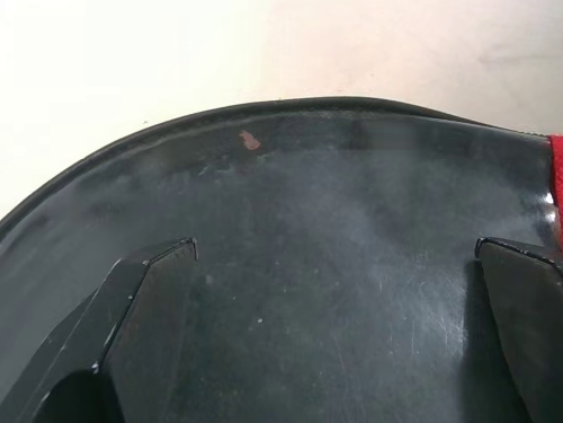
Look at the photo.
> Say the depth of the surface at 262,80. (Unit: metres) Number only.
0.164
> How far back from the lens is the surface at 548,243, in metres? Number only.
0.106
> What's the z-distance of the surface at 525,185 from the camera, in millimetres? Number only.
112
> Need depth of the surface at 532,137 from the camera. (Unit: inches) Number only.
4.5
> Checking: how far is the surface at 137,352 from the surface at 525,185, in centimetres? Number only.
9.8
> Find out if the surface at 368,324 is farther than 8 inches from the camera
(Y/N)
N
